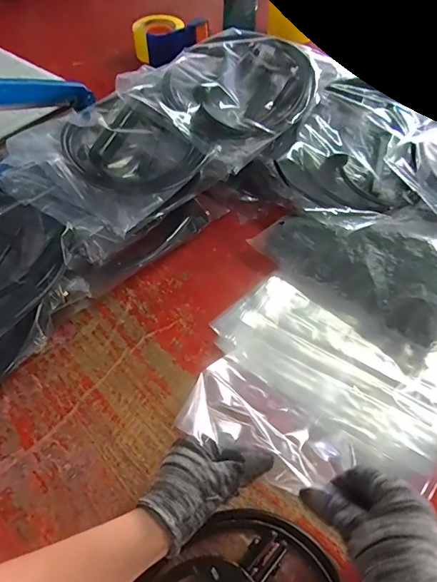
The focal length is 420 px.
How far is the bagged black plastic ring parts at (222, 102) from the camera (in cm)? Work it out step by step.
Edge pixels: (120, 74), (246, 165)
Real span ≈ 24.7 cm
Apparent span = √((246 − 120)² + (165 − 74)²) = 155 px
Distance from the camera = focal length × real span ÷ apparent span = 420 × 24.7 ÷ 155 = 66.9 cm
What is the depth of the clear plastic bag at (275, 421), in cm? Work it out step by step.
Edge pixels: (200, 373), (347, 470)
Real span ≈ 17.3 cm
Apparent span = √((347 − 200)² + (470 − 373)²) = 176 px
Distance from the camera = focal length × real span ÷ apparent span = 420 × 17.3 ÷ 176 = 41.3 cm
